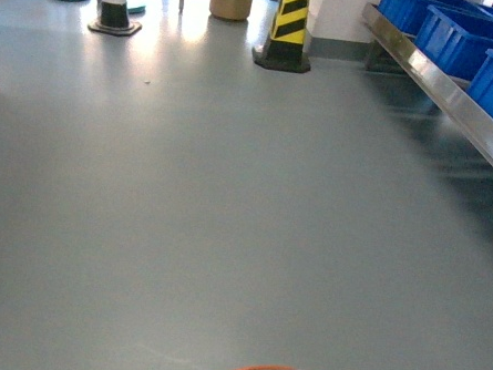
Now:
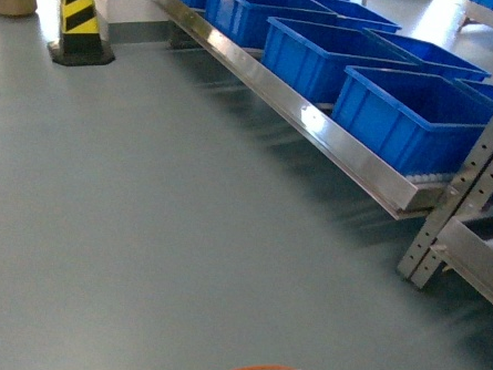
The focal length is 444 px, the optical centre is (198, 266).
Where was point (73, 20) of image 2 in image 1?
[284, 29]
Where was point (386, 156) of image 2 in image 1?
out of view
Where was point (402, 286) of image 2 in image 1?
out of view
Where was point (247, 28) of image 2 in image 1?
[459, 57]
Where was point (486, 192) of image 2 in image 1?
out of view
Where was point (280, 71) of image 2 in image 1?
[486, 102]
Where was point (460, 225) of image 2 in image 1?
out of view
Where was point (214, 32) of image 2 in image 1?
[419, 56]
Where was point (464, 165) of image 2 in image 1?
out of view
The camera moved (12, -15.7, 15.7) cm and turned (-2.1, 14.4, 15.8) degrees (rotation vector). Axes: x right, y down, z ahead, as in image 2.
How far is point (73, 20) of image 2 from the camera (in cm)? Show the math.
Same point in image 1: (284, 29)
Lens distortion: small
With the camera's turn undone = (284, 29) rotated by (2.1, -14.4, -15.8) degrees = (102, 8)
Disparity in x = 102 - 73 = 29 px
Pixels from centre = 102 - 198 = -96 px
Depth = (focal length * move right - pixels from centre * move ahead) / disparity = (444 * 12 - (-96) * 15.7) / 29 = (5328 - (-1507.2)) / 29 = 6835.2 / 29 = 235.7 cm
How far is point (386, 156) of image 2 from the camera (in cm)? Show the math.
Same point in image 1: out of view, so can't triangulate
Depth by eye ~ 131.6 cm
